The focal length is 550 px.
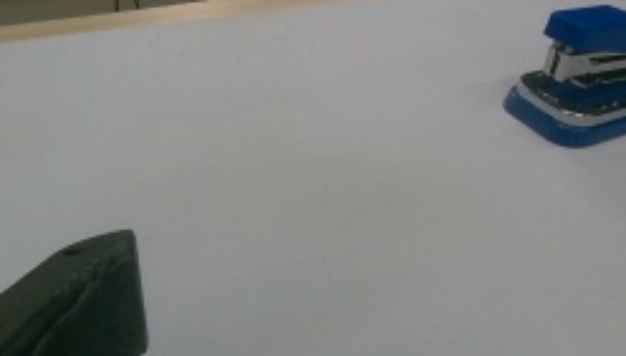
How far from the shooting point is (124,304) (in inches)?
3.29

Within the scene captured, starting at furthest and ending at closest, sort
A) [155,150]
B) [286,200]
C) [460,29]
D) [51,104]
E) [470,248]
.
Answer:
[460,29] → [51,104] → [155,150] → [286,200] → [470,248]

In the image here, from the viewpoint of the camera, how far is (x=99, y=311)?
77 mm

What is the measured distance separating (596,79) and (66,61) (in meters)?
0.308

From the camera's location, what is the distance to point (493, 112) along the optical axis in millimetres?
304

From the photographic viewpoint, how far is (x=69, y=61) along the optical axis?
349mm

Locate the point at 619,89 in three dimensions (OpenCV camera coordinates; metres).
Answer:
(0.166, -0.048, 0.292)

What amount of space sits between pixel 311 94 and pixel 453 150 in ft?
0.295

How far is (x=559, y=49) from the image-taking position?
0.905ft

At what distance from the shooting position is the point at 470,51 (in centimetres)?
37.1

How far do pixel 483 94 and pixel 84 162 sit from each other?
221 millimetres

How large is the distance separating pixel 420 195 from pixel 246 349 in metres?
0.108

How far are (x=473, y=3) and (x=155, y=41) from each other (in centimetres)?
25.0

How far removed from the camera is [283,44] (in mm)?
376

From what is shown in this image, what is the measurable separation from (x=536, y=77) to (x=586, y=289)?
5.71 inches

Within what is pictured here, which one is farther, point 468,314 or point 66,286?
point 468,314

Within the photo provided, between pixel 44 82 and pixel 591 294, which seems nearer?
pixel 591 294

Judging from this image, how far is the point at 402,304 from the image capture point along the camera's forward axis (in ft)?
0.633

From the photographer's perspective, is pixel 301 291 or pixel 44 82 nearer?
pixel 301 291

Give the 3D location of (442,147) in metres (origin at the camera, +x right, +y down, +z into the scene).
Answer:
(0.066, -0.015, 0.276)

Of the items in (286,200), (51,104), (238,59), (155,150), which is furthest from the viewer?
(238,59)

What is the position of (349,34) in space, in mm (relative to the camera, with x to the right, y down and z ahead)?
(26, -101, 391)

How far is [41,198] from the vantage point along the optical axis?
0.790 ft
